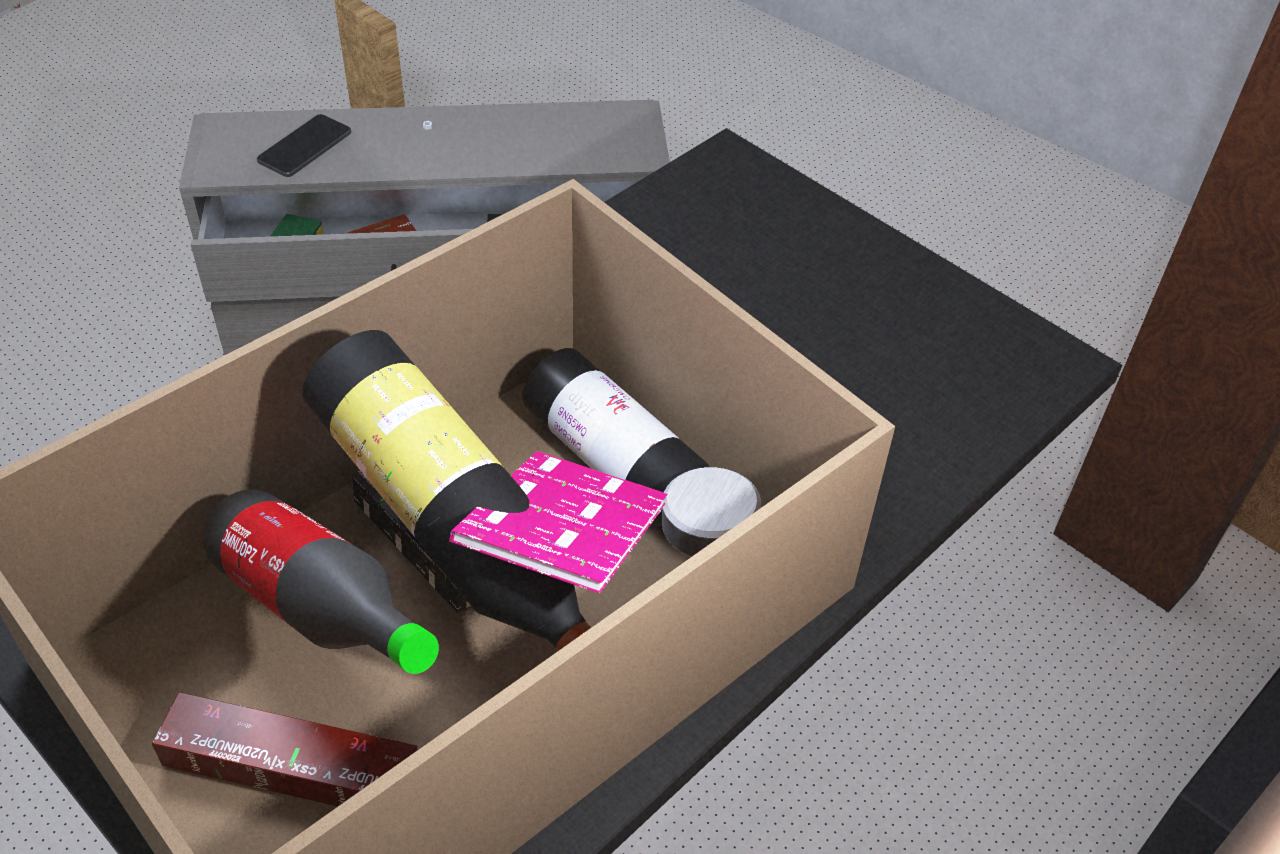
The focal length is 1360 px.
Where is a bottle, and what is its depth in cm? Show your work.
Pixel: (312, 578)
Opposite edges: (294, 628), (350, 544)
Span in pixels = sqrt((350 - 294)^2 + (628 - 544)^2) = 101 px
True span ≈ 7.2 cm
Depth = focal length * true span / span in pixels = 1360 * 7.2 / 101 = 97.0 cm
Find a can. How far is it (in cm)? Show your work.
Pixel: (706, 507)
Opposite edges: (663, 531), (741, 476)
Span in pixels = sqrt((741 - 663)^2 + (531 - 476)^2) = 95 px
True span ≈ 8.6 cm
Depth = focal length * true span / span in pixels = 1360 * 8.6 / 95 = 123.1 cm
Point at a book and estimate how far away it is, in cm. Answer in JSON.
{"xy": [565, 522], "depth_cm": 102.8}
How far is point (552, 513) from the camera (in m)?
1.037
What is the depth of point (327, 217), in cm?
215.9
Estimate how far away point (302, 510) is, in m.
1.270
